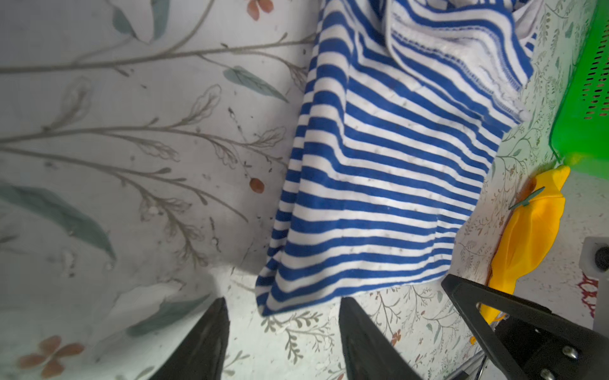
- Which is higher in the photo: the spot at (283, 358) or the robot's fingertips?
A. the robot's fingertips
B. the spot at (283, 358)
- A
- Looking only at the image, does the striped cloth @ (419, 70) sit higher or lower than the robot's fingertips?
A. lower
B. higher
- B
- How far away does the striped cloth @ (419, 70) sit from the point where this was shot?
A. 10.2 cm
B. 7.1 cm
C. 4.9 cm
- A
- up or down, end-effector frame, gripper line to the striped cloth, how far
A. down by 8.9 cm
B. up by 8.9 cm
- B
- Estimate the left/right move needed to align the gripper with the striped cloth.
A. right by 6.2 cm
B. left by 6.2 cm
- A
